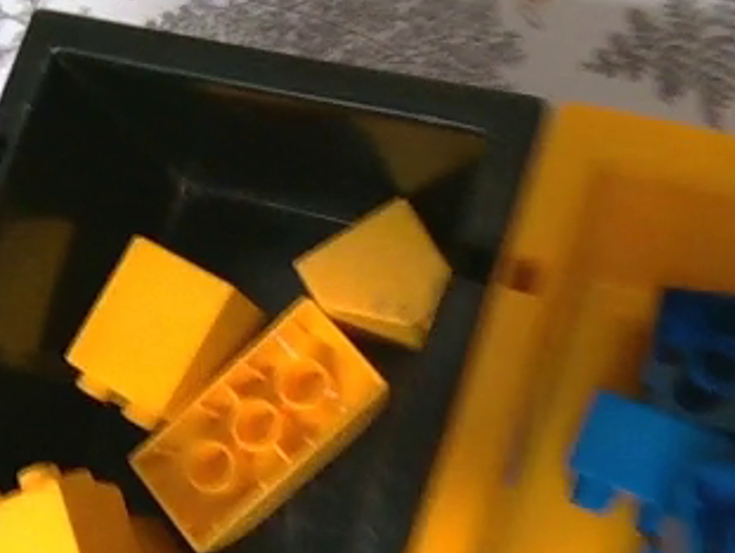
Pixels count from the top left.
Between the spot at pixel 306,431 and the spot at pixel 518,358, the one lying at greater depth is the spot at pixel 306,431.
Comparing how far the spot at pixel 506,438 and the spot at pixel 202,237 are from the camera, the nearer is the spot at pixel 506,438.
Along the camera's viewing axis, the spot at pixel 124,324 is 23.5 cm out.
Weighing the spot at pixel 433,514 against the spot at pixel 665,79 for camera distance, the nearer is the spot at pixel 433,514.
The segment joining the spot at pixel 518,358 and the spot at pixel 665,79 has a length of 12.7 cm.
